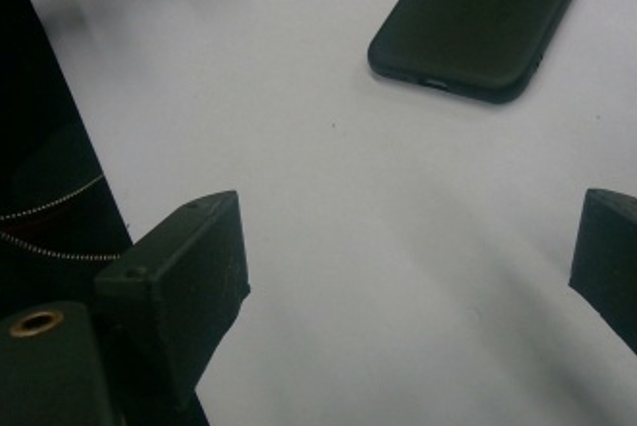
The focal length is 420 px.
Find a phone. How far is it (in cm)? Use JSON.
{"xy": [460, 41], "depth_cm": 18.1}
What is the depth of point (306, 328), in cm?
16.0
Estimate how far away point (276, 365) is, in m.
0.158
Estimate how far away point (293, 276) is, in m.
0.171
